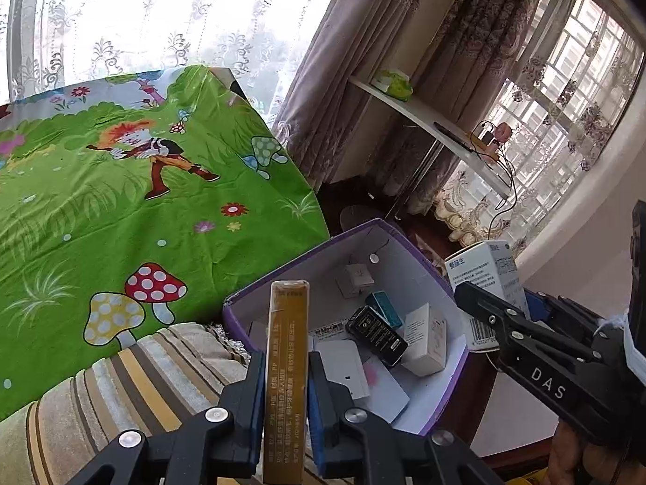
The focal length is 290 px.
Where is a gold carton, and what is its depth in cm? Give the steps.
Pixel: (285, 372)
Opposite edges: (266, 381), (307, 383)
Apparent size = √((307 − 266)² + (383 − 381)²) = 41 px
True size ≈ 1.5 cm
Depth = focal length × true size / apparent size = 290 × 1.5 / 41 = 10.6 cm
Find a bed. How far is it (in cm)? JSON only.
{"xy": [54, 222], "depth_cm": 26.7}
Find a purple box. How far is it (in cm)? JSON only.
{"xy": [237, 304], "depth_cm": 29.4}
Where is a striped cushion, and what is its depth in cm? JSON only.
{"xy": [111, 409], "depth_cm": 13.8}
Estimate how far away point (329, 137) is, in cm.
105.5
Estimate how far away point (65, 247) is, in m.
0.256
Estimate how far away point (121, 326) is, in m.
0.234
